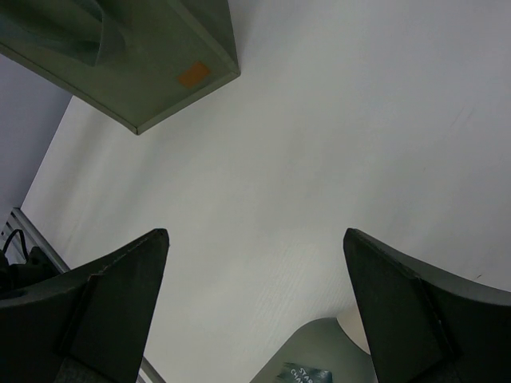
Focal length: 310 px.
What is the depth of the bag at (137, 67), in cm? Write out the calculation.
Actual size ≈ 30.7 cm
Endpoints: (26, 67), (238, 67)
Size in pixels = 238 − 26 = 212 px
Distance from the camera = focal length × actual size / size in pixels = 310 × 30.7 / 212 = 44.9 cm
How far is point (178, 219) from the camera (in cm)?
49.6
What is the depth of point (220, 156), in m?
0.482
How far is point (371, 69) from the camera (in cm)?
38.6
